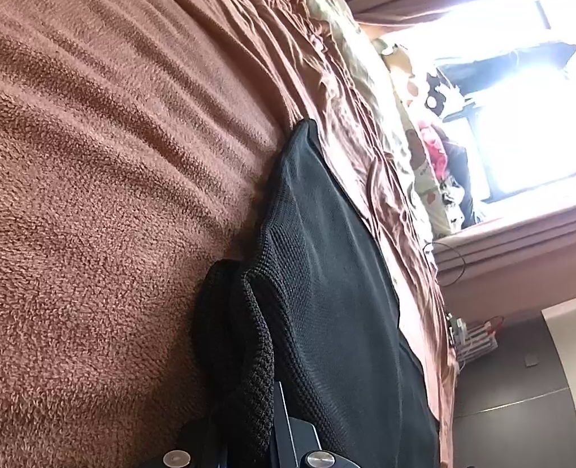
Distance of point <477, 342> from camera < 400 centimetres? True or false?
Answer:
true
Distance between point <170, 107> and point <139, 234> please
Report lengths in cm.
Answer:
8.3
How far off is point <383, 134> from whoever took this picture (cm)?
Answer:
102.0
